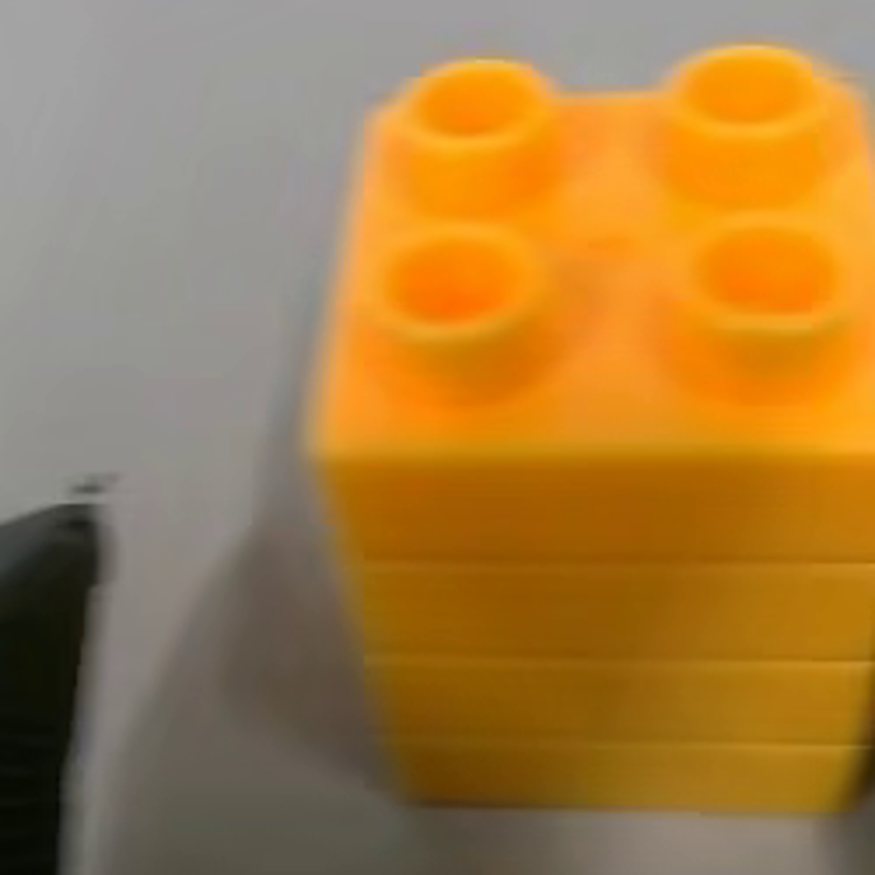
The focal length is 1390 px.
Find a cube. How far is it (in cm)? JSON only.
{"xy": [624, 418], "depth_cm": 7.3}
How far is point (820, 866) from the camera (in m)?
0.094
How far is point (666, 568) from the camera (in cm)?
7.8
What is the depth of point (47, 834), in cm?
8.6
